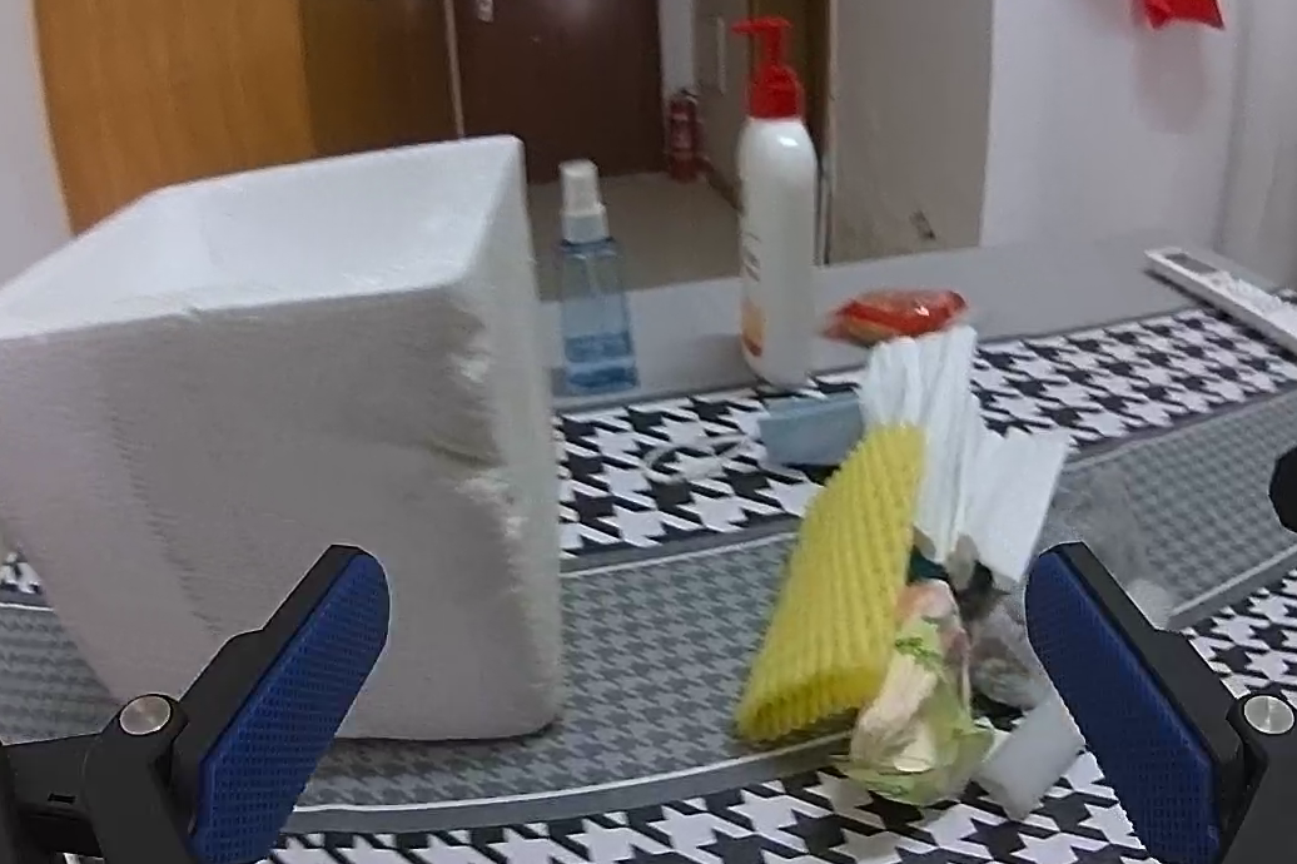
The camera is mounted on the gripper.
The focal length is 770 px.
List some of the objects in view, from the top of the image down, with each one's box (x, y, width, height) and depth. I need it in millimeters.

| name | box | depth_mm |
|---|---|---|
| white pump bottle | [735, 18, 83, 369] | 385 |
| red fire extinguisher | [666, 89, 36, 94] | 3727 |
| blue spray bottle | [558, 160, 80, 234] | 428 |
| red plastic packet | [828, 291, 140, 55] | 471 |
| white folded paper | [860, 326, 212, 259] | 295 |
| yellow foam net | [736, 426, 188, 317] | 206 |
| crumpled plastic wrapper | [970, 466, 206, 244] | 272 |
| crumpled plastic wrapper | [841, 580, 157, 226] | 188 |

